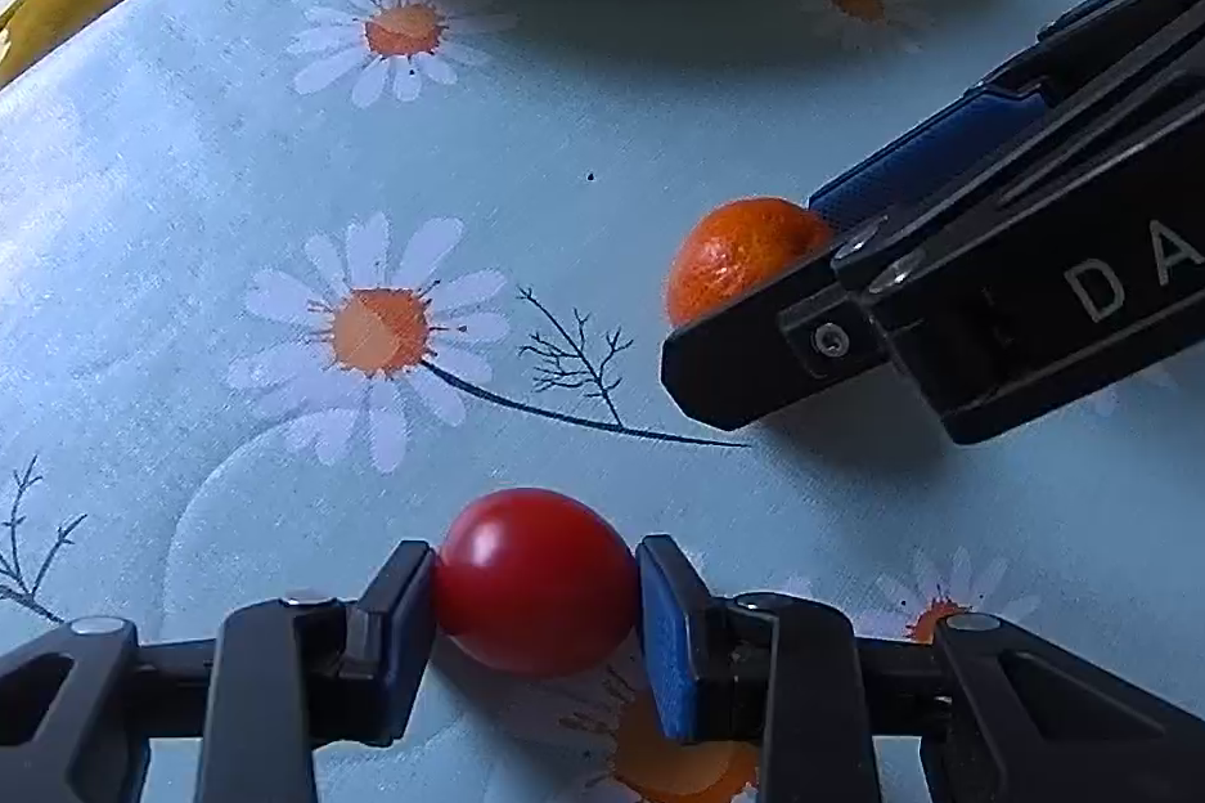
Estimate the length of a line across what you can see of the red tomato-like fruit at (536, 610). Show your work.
Actual size ≈ 2.8 cm
Endpoints: (536, 489), (536, 677)
Size in pixels = 677 − 489 = 188 px
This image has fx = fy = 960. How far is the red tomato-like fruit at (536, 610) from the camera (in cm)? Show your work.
Depth = focal length × actual size ÷ size in pixels = 960 × 2.8 ÷ 188 = 14.3 cm
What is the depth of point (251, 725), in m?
0.078
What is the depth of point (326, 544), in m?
0.172
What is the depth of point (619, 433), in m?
0.181
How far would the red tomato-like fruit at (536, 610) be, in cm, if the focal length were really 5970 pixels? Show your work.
Depth = focal length × actual size ÷ size in pixels = 5970 × 2.8 ÷ 188 = 88.9 cm
